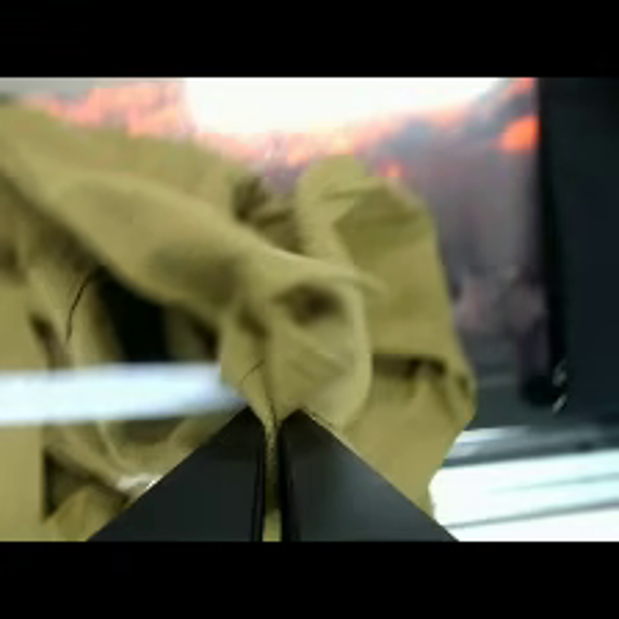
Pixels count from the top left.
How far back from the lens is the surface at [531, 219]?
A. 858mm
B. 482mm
B. 482mm
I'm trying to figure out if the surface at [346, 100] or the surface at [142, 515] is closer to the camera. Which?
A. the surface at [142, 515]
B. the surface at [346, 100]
A. the surface at [142, 515]
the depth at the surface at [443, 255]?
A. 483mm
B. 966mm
A. 483mm
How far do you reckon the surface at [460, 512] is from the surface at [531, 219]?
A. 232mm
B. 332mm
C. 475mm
A. 232mm
